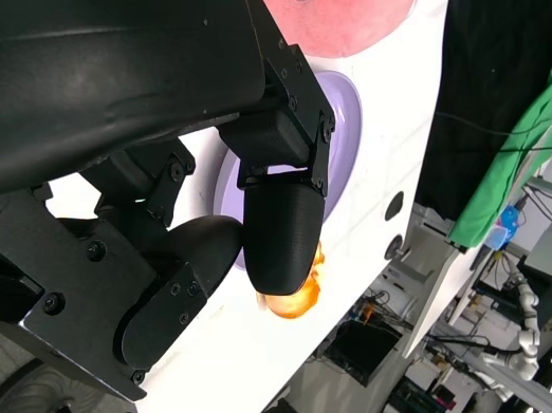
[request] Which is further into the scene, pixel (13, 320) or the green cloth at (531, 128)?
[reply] green cloth at (531, 128)
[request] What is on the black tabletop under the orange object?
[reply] The tabletop under the orange object is white, not black.
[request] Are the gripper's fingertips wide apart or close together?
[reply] Close together.
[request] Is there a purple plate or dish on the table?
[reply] Yes, there is.
